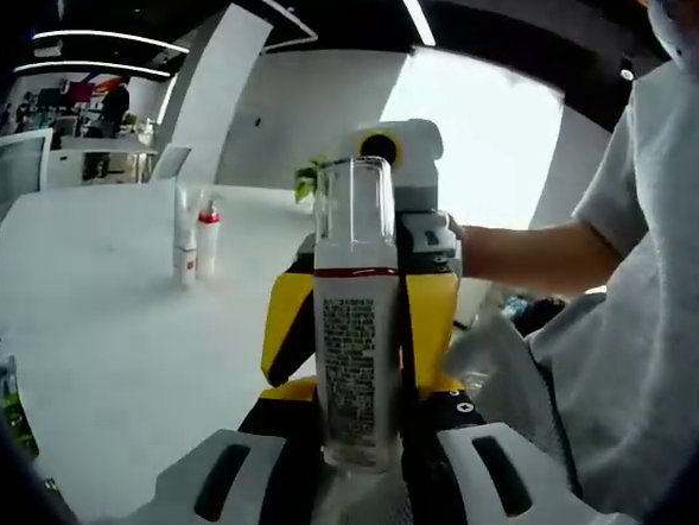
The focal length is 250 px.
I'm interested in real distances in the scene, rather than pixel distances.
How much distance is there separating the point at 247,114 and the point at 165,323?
3744mm

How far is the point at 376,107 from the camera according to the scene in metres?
2.37

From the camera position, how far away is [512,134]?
1.84m

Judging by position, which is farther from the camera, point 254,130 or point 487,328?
point 254,130

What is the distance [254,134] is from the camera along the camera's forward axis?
3.03m

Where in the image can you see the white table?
(109, 339)

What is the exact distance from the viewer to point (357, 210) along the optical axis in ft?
0.25

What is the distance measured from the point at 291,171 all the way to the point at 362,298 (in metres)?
3.12

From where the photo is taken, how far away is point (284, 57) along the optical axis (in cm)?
268.9

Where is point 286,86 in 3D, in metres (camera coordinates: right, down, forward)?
(-0.888, -2.377, 2.734)

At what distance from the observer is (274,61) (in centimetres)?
275.2

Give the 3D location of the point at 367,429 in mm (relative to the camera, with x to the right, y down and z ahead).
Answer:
(5, 58, 73)

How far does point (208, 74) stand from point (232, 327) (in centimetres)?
290.7

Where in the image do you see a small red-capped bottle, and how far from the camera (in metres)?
(208, 240), 0.401 metres

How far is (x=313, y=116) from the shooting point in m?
2.66

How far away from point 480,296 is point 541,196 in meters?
1.15

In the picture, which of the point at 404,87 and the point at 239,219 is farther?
the point at 404,87

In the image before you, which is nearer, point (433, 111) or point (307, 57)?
point (433, 111)

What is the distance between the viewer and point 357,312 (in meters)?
0.07

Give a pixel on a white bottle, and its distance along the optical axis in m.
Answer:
(357,352), 0.075 m
